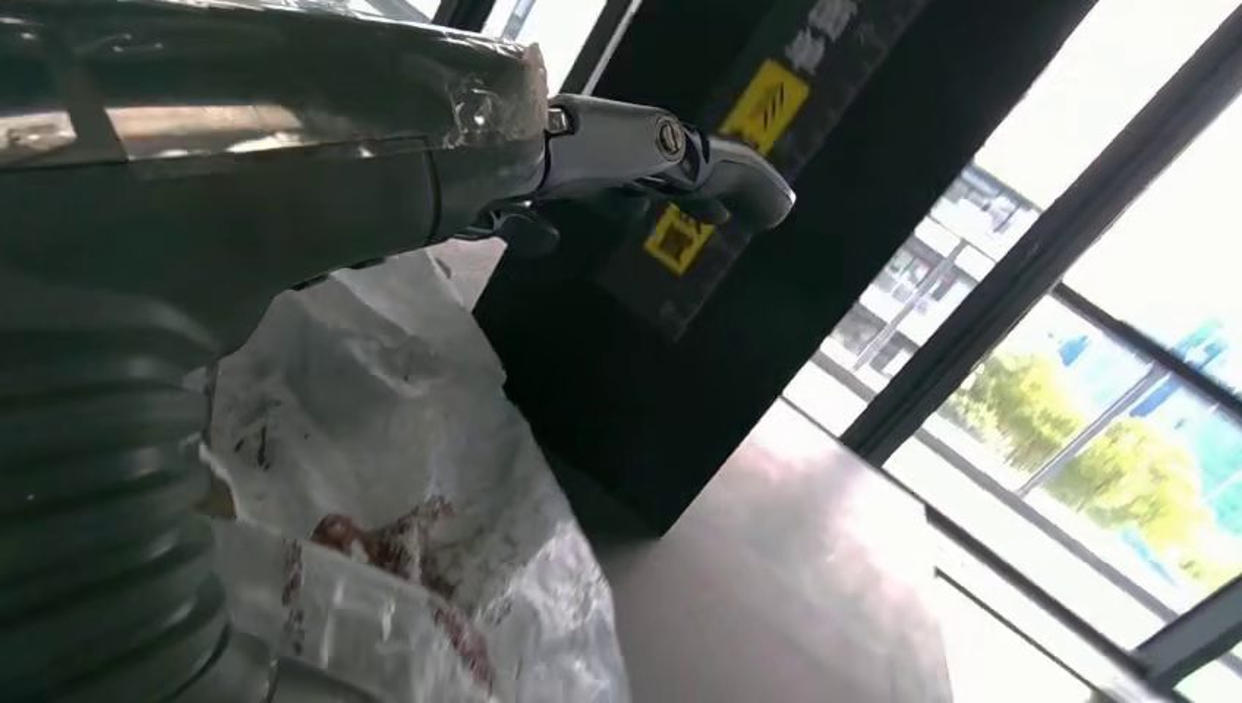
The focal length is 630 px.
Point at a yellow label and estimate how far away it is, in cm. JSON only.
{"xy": [778, 91], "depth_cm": 22.5}
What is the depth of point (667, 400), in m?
0.265
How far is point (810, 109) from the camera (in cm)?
22.3
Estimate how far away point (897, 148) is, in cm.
21.7
